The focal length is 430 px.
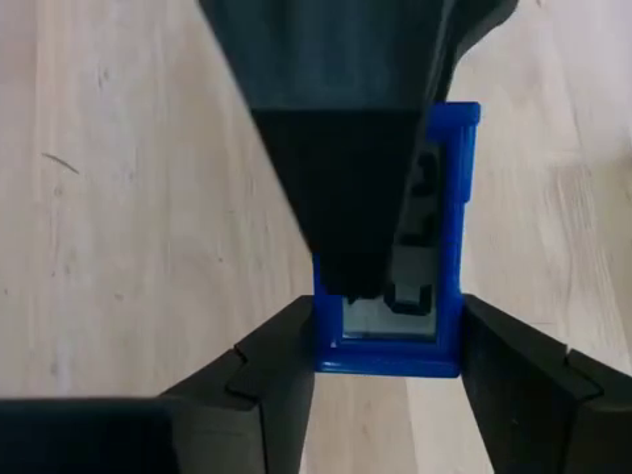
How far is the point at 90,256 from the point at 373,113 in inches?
5.31

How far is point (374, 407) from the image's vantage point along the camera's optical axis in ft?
0.58

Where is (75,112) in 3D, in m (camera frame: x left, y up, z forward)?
(0.091, 0.048, 0.169)

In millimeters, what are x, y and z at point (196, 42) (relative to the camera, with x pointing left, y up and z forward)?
(52, 85, 190)

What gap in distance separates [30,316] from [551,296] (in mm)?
230

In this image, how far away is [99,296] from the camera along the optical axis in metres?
0.16

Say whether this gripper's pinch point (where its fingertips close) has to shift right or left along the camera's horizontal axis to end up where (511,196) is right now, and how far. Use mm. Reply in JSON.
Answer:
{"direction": "right", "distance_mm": 87}

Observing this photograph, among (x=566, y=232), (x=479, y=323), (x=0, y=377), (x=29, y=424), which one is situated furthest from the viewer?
(x=566, y=232)

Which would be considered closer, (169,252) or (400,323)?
(400,323)

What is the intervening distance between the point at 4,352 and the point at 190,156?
93mm

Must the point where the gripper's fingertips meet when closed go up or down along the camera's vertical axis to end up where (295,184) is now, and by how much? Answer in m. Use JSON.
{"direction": "up", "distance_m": 0.028}

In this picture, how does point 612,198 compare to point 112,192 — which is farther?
point 612,198

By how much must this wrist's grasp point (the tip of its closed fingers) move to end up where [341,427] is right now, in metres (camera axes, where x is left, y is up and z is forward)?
(0.007, -0.058, 0.063)

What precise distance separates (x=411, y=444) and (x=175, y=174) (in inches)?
5.83

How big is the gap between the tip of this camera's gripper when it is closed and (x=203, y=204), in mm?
97

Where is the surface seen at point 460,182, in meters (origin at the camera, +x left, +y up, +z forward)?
(-0.030, 0.011, 0.086)

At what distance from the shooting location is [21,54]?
0.552 feet

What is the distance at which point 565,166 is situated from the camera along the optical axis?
0.788 ft

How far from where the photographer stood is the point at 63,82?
170 millimetres

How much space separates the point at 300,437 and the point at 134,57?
0.17 meters

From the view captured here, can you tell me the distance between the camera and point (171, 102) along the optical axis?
7.13 inches

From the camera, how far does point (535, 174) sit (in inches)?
9.12

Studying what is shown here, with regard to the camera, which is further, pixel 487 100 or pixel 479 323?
pixel 487 100

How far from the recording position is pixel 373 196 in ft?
0.22

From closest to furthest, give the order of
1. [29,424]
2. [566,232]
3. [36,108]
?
1. [29,424]
2. [36,108]
3. [566,232]

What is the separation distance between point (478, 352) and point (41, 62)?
185 millimetres

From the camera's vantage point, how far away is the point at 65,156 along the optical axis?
0.16m
